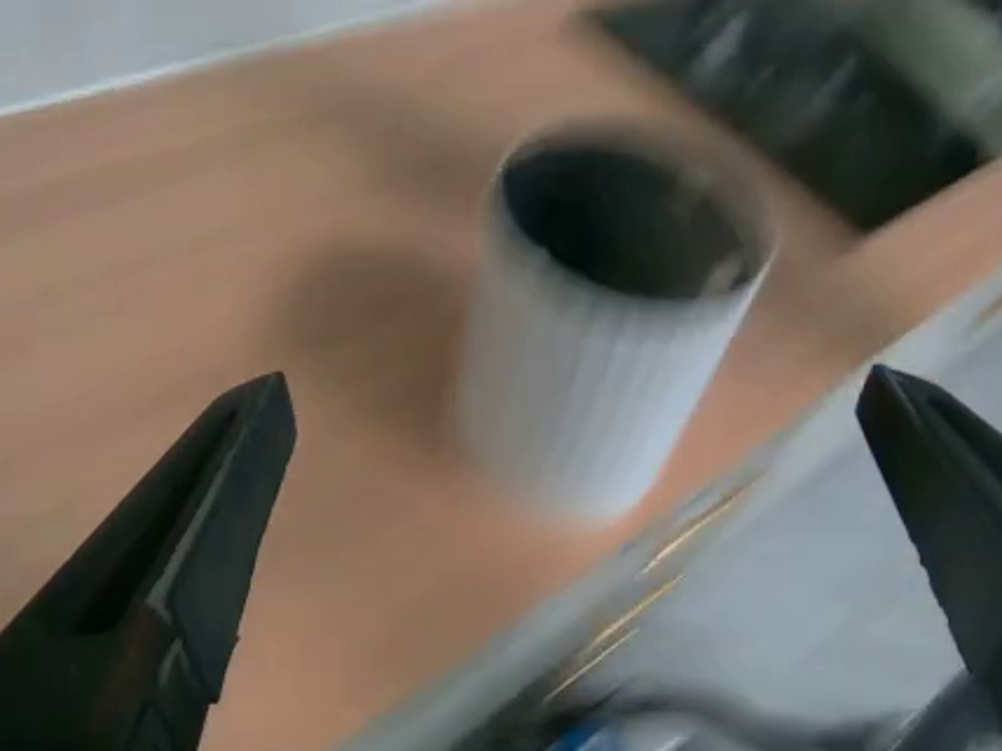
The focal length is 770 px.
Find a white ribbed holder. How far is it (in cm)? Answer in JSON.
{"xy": [591, 359], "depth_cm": 37.4}
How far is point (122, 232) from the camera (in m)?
0.59
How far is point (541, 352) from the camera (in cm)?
38.4
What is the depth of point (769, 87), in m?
0.88
